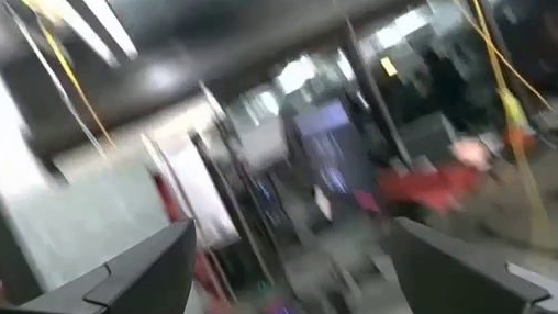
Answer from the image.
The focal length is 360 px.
Q1. Compute the depth of the point at (104, 201) in camera coordinates. Measure in meters.
A1. 2.25 m.

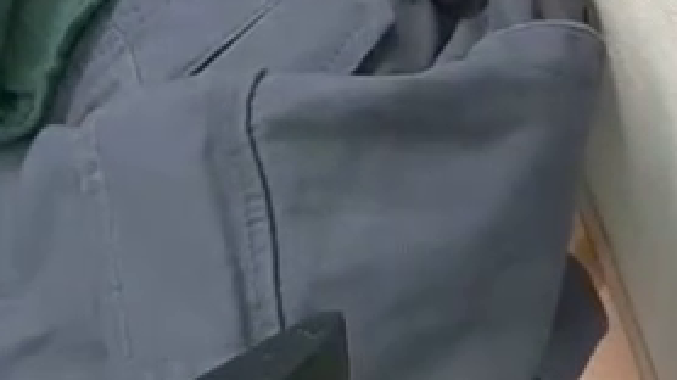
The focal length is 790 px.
Q2. Compute the depth of the point at (118, 25) in camera coordinates. Measure in meters.
A2. 0.30 m.

